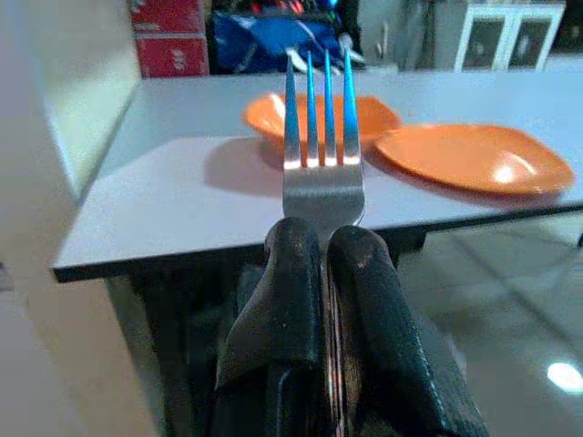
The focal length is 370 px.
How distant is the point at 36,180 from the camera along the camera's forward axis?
35.5 centimetres

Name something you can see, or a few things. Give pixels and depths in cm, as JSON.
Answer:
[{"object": "metal fork", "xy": [322, 192], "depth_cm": 11.6}]

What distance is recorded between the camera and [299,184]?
0.118 meters

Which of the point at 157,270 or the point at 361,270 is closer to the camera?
the point at 361,270

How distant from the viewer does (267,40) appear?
37.90 inches

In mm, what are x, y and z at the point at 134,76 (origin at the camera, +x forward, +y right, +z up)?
(779, -342, 298)

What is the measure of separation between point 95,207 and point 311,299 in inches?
12.64

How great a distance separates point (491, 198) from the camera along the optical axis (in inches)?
15.05

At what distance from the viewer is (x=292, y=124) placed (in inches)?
5.06

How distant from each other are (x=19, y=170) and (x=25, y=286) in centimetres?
14.9

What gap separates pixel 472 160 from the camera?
456mm

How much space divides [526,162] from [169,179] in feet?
1.387

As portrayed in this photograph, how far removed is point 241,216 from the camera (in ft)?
1.069

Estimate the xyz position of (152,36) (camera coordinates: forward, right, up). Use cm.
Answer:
(84.2, -32.9, 41.4)

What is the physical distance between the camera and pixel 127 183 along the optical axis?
37.5cm

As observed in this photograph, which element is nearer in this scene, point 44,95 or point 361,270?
point 361,270

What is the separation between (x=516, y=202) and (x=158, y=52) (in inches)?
32.11
